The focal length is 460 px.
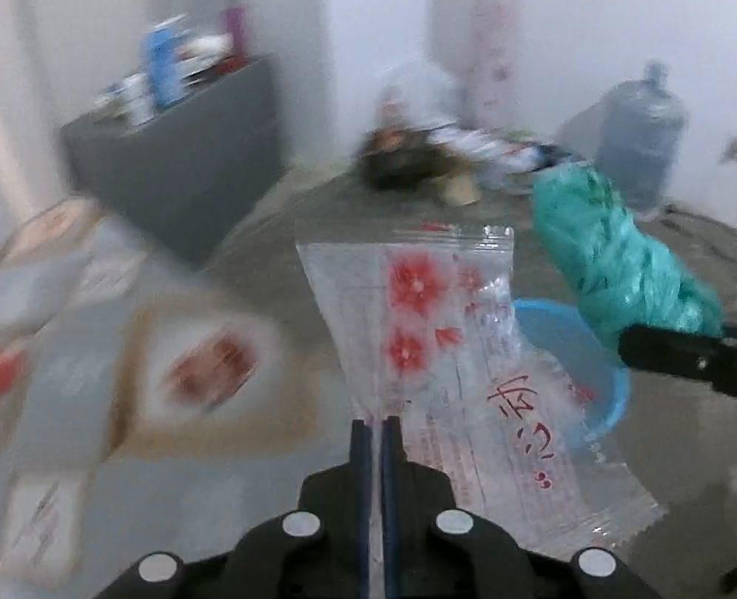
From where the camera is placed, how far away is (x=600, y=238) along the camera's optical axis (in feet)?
0.581

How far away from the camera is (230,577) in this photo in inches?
2.35

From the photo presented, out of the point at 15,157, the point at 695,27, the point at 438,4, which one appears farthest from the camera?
the point at 438,4

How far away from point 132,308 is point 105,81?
1.009 metres

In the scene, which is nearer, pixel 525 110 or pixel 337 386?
pixel 337 386

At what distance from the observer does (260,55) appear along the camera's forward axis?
111.2 cm

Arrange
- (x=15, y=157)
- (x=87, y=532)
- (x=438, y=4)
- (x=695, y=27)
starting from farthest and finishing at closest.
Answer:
(x=438, y=4)
(x=695, y=27)
(x=15, y=157)
(x=87, y=532)

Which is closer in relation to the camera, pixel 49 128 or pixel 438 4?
pixel 49 128

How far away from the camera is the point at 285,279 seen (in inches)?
39.80

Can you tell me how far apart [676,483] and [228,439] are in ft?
2.666

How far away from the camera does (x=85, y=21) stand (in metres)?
0.824

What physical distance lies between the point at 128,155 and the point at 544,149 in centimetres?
119.3

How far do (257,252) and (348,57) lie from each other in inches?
25.41

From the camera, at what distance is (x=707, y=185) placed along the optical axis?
1212mm

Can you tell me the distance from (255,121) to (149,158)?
406 millimetres

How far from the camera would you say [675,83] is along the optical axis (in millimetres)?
1075

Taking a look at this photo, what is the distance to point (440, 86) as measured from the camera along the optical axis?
1.403 meters

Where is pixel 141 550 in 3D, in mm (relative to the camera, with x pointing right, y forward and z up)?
(-115, 185, -124)

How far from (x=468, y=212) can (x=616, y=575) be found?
1208 millimetres

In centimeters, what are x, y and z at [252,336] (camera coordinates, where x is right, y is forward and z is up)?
(-7.5, 29.0, -2.4)

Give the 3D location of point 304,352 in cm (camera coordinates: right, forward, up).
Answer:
(-4.0, 28.1, -3.3)

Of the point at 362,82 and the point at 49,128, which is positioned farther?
the point at 362,82

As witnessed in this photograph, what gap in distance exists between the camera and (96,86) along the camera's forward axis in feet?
3.071
